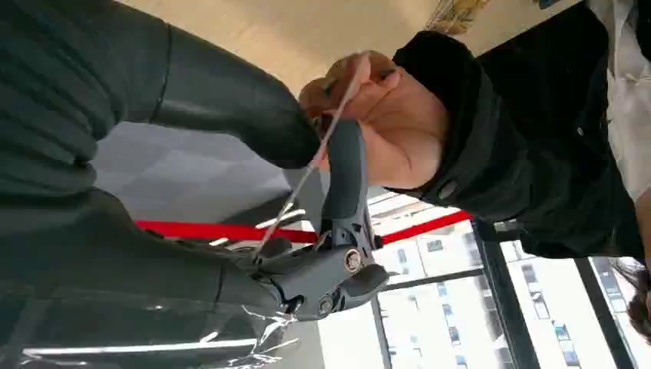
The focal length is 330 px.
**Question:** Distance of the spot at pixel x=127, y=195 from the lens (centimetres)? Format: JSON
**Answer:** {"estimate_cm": 262.4}

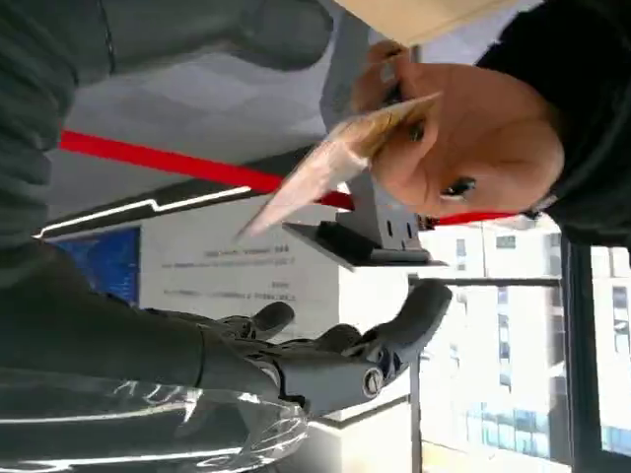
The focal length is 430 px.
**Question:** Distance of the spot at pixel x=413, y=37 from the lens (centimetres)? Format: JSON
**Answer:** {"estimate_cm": 55.2}

